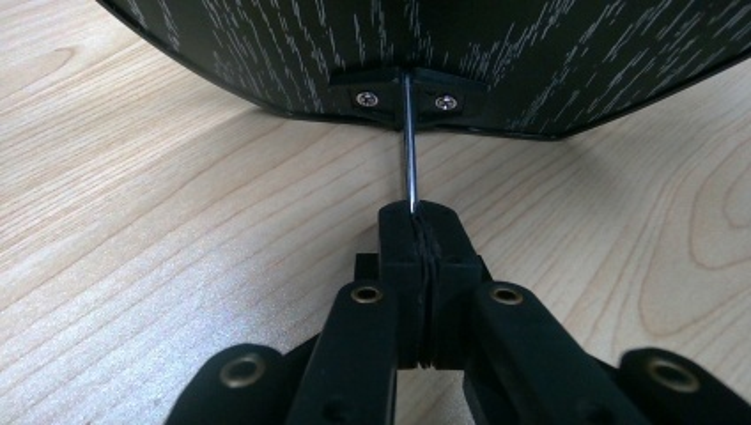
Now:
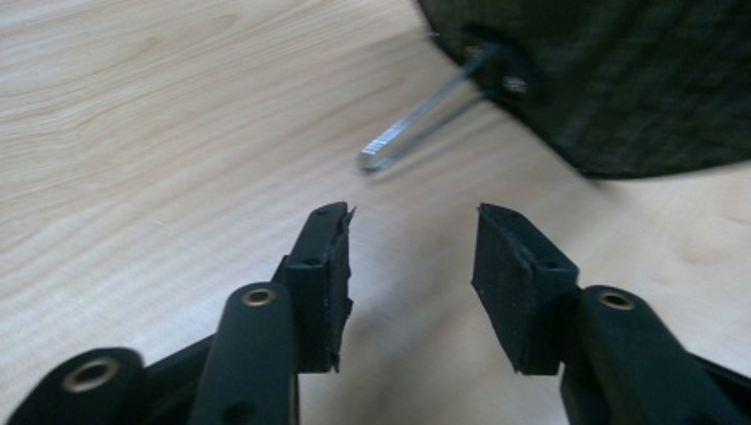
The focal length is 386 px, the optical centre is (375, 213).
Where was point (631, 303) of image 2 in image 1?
on the gripper
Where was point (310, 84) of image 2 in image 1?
[170, 135]
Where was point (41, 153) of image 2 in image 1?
out of view
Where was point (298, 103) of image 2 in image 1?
[151, 166]
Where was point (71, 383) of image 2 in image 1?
on the gripper
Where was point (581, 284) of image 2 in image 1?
hidden
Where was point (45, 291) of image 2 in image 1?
out of view
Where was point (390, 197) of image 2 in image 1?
[270, 292]
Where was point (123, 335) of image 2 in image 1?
out of view
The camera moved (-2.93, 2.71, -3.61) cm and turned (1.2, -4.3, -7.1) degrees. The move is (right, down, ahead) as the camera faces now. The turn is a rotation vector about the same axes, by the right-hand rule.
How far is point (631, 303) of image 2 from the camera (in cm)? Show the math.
Same point in image 1: it moves with the camera, so can't triangulate
Depth by eye ≈ 6.7 cm
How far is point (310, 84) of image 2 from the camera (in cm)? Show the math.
Same point in image 1: (170, 135)
Lens distortion: small
Without the rotation = (170, 135) rotated by (-1.2, 4.3, 7.1) degrees = (217, 124)
Disparity in x = 217 − 310 = -93 px
Pixels from centre = 217 − 375 = -158 px
Depth = (focal length × move right − pixels from centre × move ahead) ÷ disparity = (386 × (-2.93) − (-158) × (-3.61)) ÷ (-93) = (-1130.98 − 570.38) ÷ (-93) = -1701.36 ÷ (-93) = 18.3 cm
